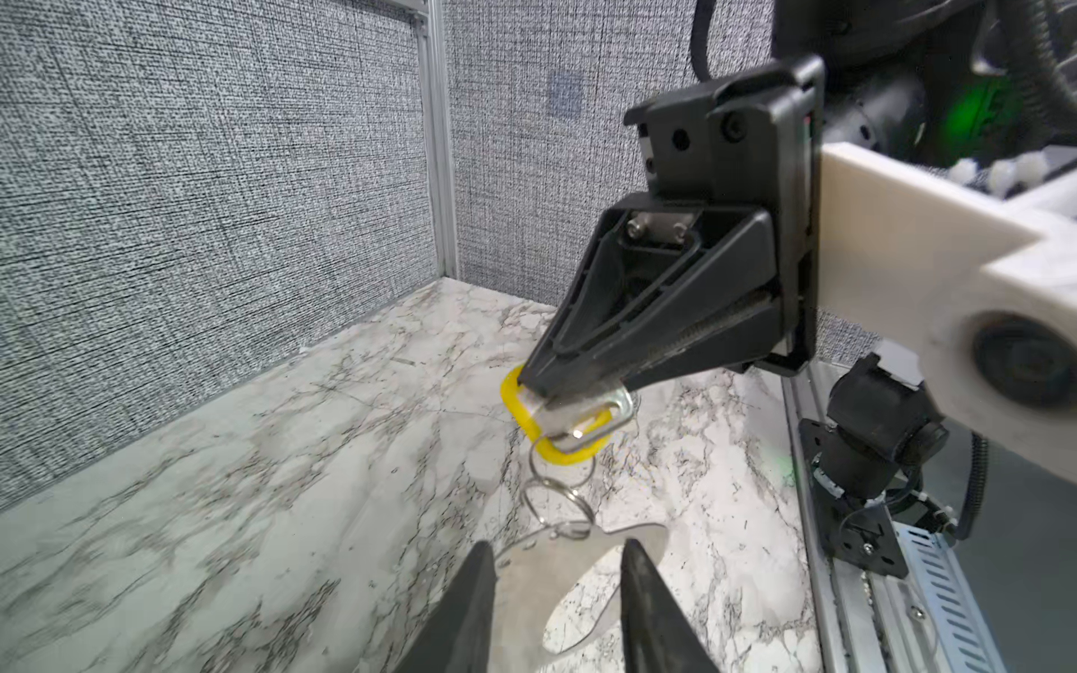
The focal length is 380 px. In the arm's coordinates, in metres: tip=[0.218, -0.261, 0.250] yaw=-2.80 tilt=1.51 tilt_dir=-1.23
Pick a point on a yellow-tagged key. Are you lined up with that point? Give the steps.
Yellow-tagged key: at (518, 408)
Where the gripper would land if it went straight down: below the image
Offset right in the image ≈ -0.011 m
Offset up in the image ≈ 0.036 m
Image right, in the arm's axes = (cos(yaw), sin(yaw)) = (cos(-2.80), sin(-2.80)) = (-0.942, -0.335)
Image up, in the arm's axes = (-sin(yaw), cos(yaw)) = (0.335, -0.942)
Move = offset right · image right + offset up · image up = -0.011 · (-0.942, -0.335) + 0.036 · (0.335, -0.942) = (0.022, -0.030) m
New position = tip + move = (0.218, -0.261) + (0.022, -0.030) = (0.240, -0.291) m
Distance to move = √(0.022² + (-0.030)²) = 0.037 m
Lined up (within 0.02 m)? 0.037 ≥ 0.02, so no
